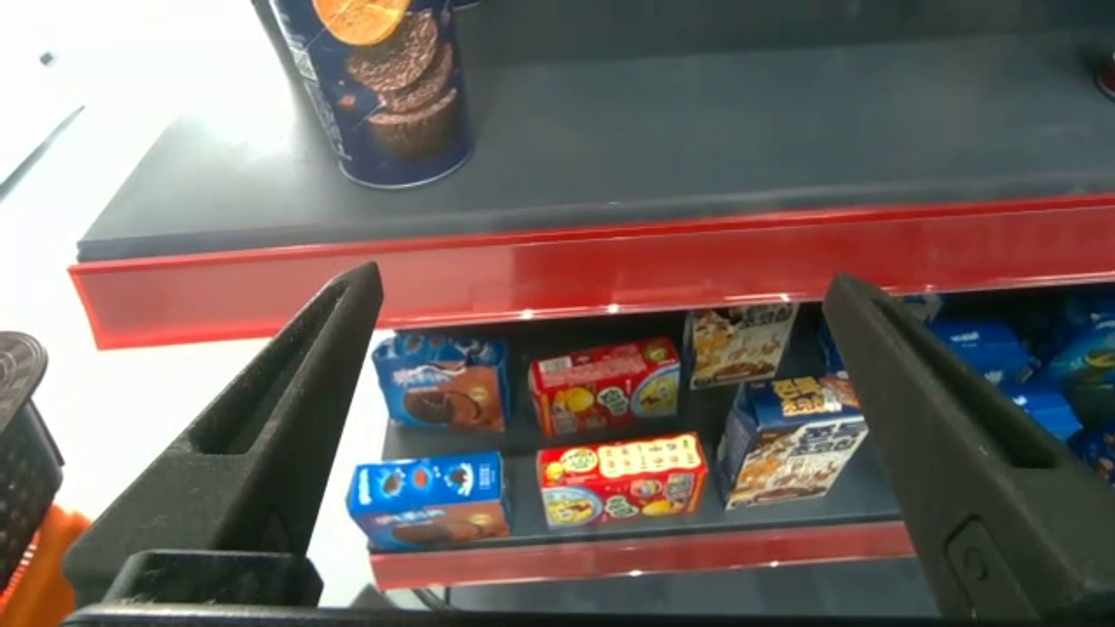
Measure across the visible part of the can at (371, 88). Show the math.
Physical size: about 6.1 cm
Edges: (310, 98), (461, 75)
Size in pixels = sqrt((461 - 310)^2 + (98 - 75)^2) = 153 px
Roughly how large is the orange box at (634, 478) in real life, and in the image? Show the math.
Physical size: about 14.6 cm
Edges: (542, 489), (706, 471)
Size in pixels = sqrt((706 - 542)^2 + (489 - 471)^2) = 165 px
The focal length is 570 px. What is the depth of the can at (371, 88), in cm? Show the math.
Depth = focal length * physical size / size in pixels = 570 * 6.1 / 153 = 22.7 cm
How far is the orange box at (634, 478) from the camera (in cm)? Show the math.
Depth = focal length * physical size / size in pixels = 570 * 14.6 / 165 = 50.4 cm
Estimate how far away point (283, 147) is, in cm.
27.4
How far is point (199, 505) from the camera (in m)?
0.071
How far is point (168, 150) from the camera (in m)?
0.275
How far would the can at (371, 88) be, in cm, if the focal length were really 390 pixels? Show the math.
Depth = focal length * physical size / size in pixels = 390 * 6.1 / 153 = 15.5 cm
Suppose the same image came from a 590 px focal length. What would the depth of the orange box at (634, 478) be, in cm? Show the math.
Depth = focal length * physical size / size in pixels = 590 * 14.6 / 165 = 52.2 cm
